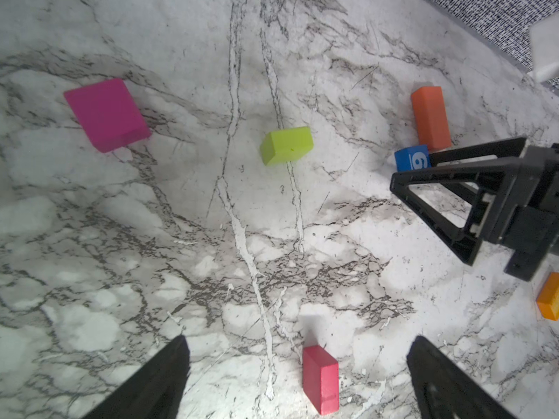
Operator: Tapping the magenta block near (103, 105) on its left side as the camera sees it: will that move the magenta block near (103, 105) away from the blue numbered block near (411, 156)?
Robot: no
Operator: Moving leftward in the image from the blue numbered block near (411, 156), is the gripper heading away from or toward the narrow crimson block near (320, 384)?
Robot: toward
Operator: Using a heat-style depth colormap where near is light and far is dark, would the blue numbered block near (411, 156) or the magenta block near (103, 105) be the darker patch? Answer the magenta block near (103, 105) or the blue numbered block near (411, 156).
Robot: the blue numbered block
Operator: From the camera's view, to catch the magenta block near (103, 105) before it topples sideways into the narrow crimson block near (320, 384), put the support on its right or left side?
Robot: right
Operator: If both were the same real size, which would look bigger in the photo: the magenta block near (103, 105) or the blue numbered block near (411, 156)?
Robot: the magenta block
